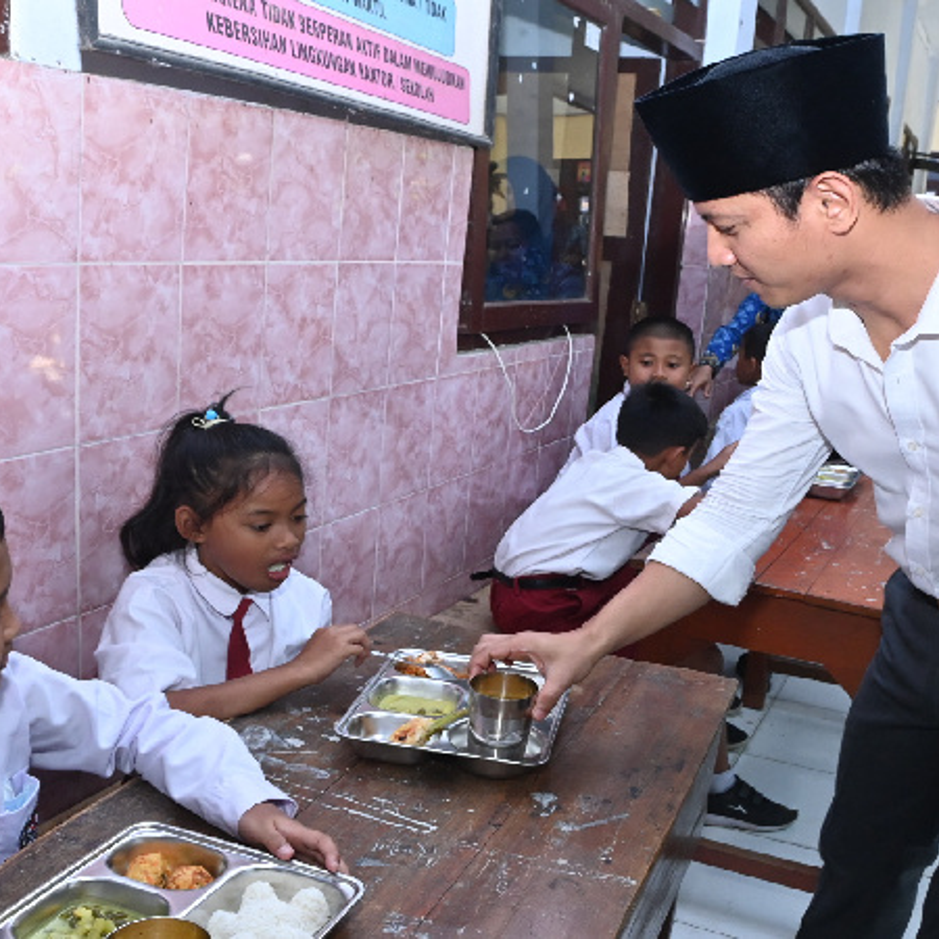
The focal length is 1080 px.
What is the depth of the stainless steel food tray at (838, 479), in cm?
359.4
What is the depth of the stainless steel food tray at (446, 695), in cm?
158.0
